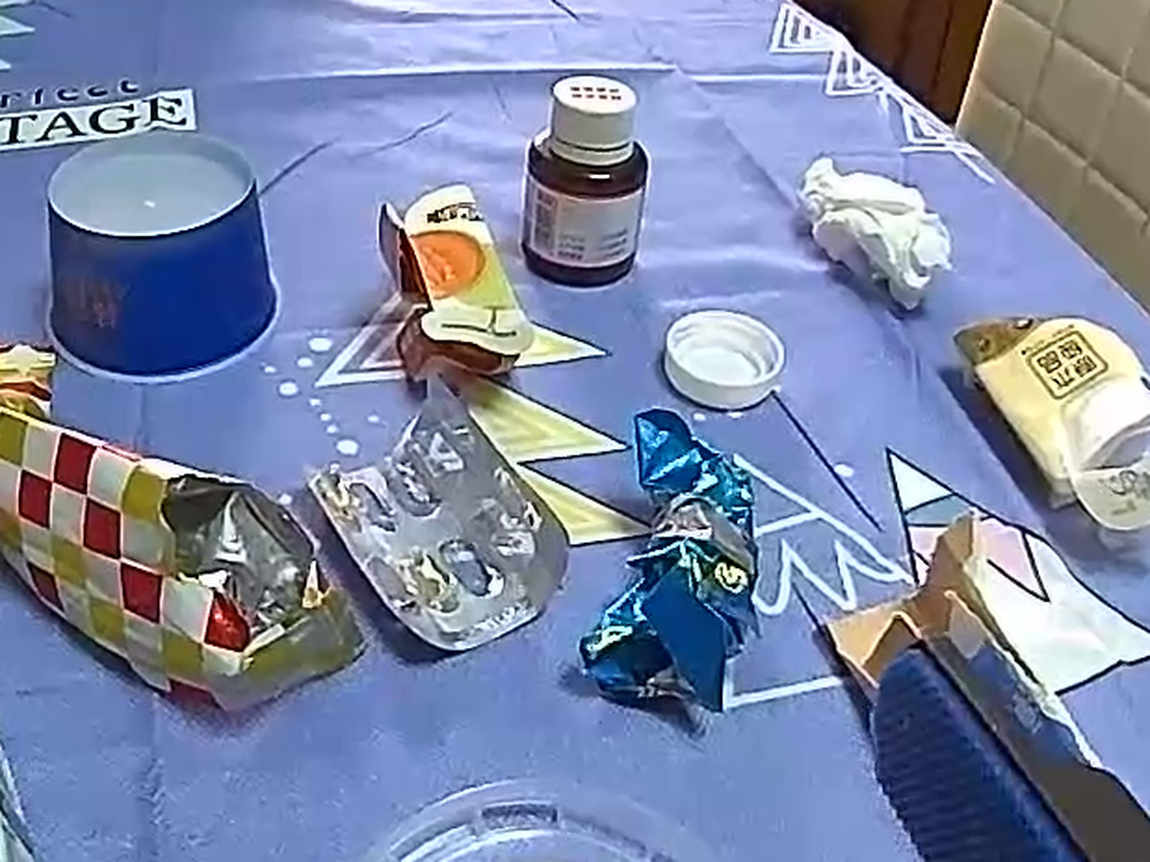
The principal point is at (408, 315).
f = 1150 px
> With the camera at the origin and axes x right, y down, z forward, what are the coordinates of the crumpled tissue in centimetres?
(17.2, -4.1, 40.5)
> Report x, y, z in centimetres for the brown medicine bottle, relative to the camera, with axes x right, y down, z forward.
(5.9, -4.6, 40.2)
